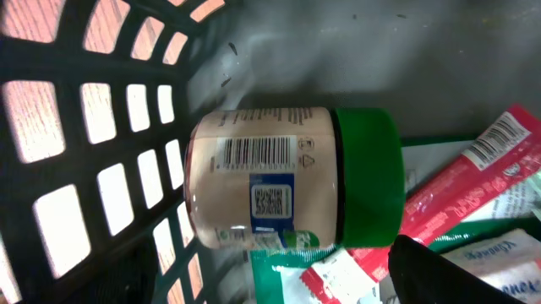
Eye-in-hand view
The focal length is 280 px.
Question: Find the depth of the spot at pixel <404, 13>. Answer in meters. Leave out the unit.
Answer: 0.146

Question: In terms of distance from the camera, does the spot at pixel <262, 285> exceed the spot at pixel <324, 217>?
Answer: yep

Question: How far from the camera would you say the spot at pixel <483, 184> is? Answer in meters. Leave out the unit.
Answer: 0.146

